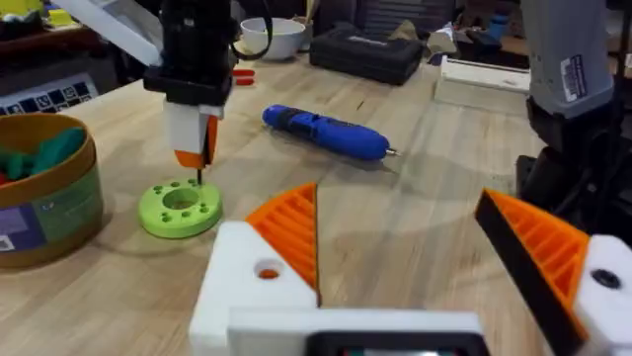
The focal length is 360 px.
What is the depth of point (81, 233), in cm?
35.5
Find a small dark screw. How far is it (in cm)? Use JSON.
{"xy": [606, 278], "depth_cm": 13.9}
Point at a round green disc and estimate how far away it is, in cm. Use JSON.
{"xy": [179, 206], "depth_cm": 41.6}
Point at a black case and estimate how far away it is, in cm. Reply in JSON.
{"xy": [356, 53], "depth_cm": 78.0}
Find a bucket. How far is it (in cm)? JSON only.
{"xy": [51, 203], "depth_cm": 31.2}
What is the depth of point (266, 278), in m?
0.135
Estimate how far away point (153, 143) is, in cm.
52.9
